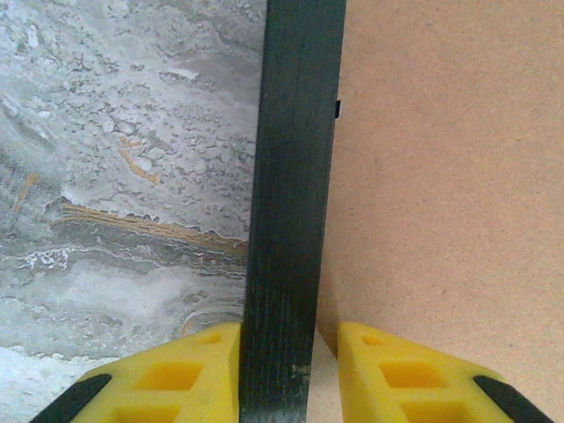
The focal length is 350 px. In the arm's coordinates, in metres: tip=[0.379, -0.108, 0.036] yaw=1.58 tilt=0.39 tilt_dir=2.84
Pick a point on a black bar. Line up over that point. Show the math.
Black bar: at (304, 28)
Going straight down, the gripper lands at: (291, 342)
Offset right in the image ≈ 0.003 m
Offset up in the image ≈ 0.076 m
Image right, in the arm's axes = (cos(yaw), sin(yaw)) = (cos(1.58), sin(1.58)) = (-0.009, 1.000)
Image up, in the arm's axes = (-sin(yaw), cos(yaw)) = (-1.000, -0.009)
Move = offset right × image right + offset up × image up = 0.003 × (-0.009, 1.000) + 0.076 × (-1.000, -0.009) = (-0.076, 0.002) m
Target = tip + move = (0.379, -0.108) + (-0.076, 0.002) = (0.303, -0.106) m
Length of the move = √((-0.076)² + 0.002²) = 0.076 m
Already lined up (within 0.02 m)? 0.076 ≥ 0.02, so no
